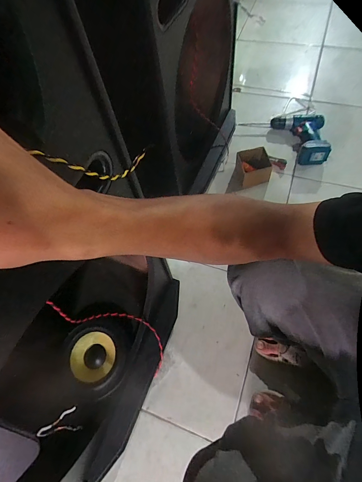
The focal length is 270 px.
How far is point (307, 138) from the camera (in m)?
0.956
